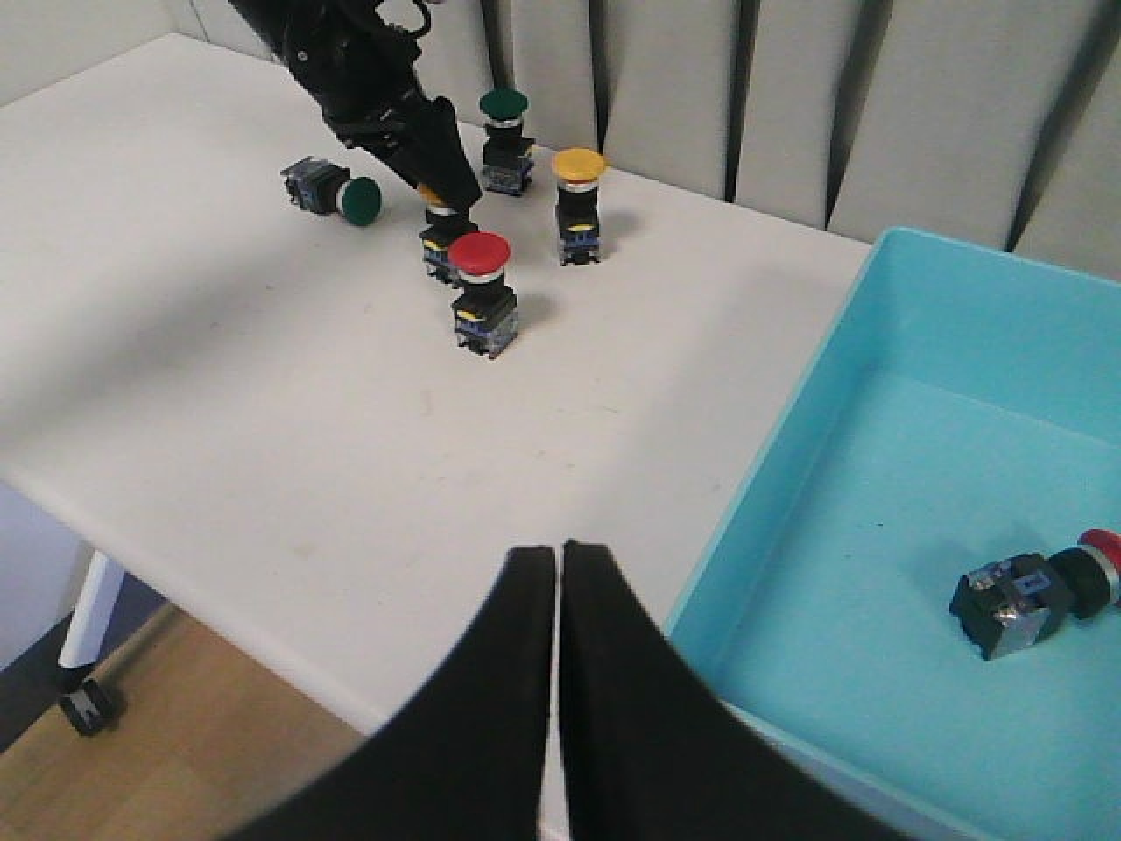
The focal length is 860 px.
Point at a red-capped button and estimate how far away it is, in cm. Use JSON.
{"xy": [480, 253], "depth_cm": 53.8}
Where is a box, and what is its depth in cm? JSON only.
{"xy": [943, 442], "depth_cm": 51.3}
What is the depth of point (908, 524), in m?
0.471
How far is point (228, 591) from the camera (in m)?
0.459
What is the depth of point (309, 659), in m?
0.431
